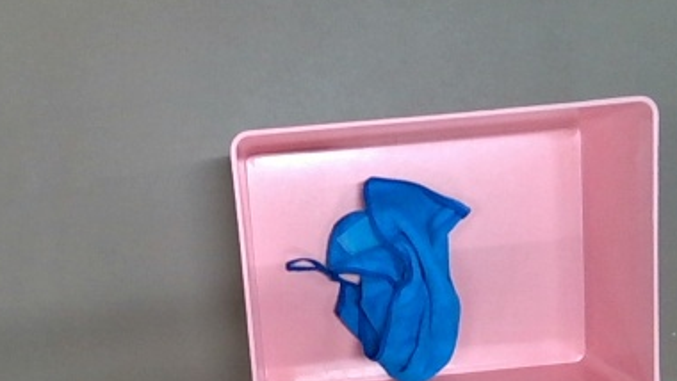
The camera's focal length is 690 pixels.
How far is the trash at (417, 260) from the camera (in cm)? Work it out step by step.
True size ≈ 14.6 cm
Edge pixels: (350, 330), (468, 209)
Apparent size = √((468 - 350)² + (330 - 209)²) = 169 px
Distance from the camera = focal length × true size / apparent size = 690 × 14.6 / 169 = 59.6 cm
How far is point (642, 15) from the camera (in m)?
0.593
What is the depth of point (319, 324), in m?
0.632
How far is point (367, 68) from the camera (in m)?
0.598
